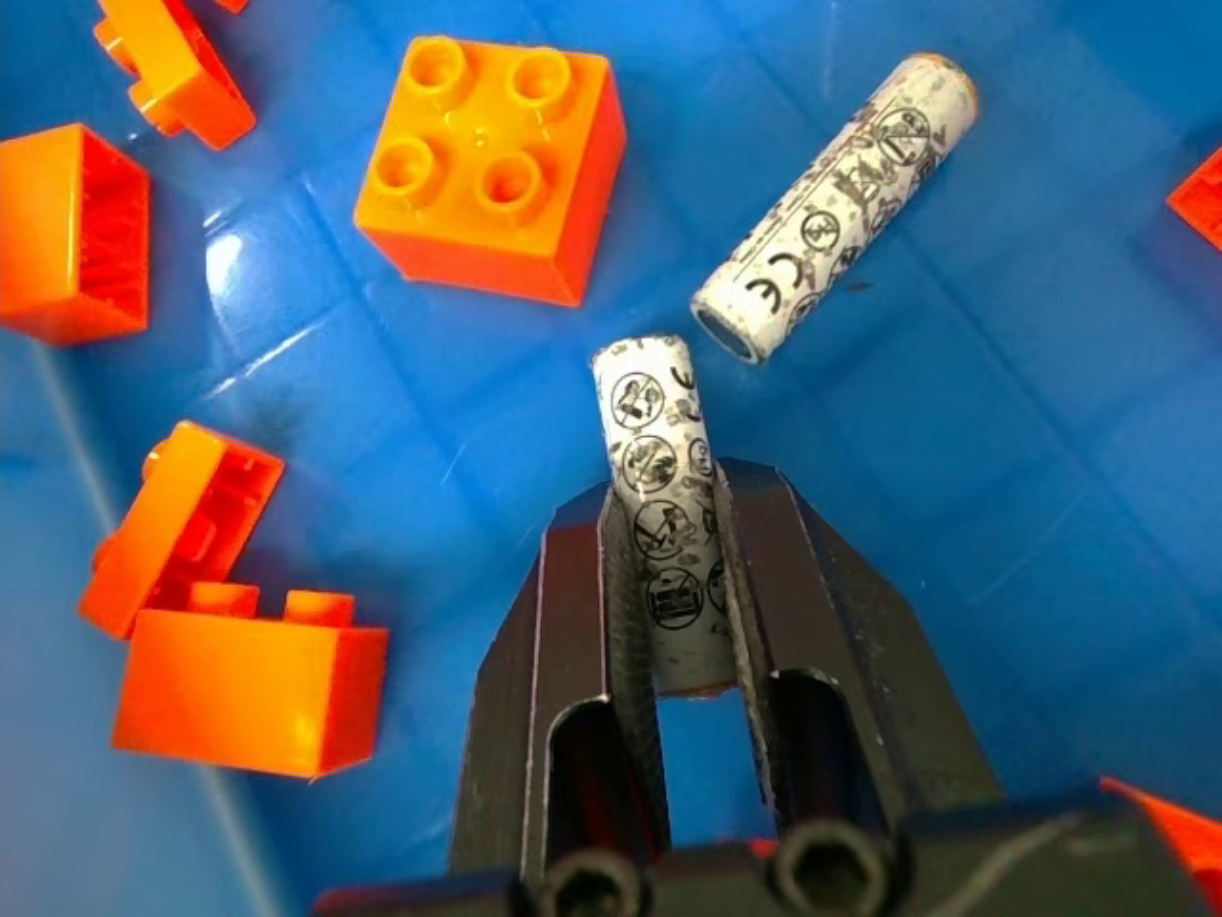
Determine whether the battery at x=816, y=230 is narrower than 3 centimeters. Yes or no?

yes

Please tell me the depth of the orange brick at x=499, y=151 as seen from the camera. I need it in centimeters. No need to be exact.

10 centimeters

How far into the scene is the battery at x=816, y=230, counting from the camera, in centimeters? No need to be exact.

11 centimeters

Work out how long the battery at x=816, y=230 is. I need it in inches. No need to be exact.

2 inches

